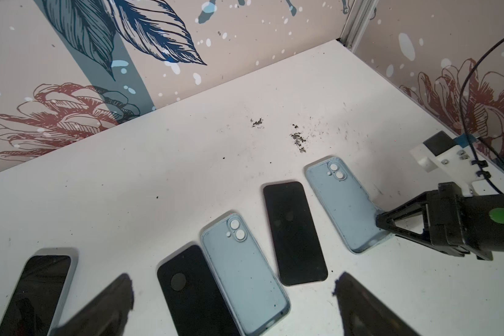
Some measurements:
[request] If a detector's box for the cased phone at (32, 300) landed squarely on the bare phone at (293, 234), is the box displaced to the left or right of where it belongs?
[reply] Right.
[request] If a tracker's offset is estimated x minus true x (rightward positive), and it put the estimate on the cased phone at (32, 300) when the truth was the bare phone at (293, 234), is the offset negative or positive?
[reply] Negative.
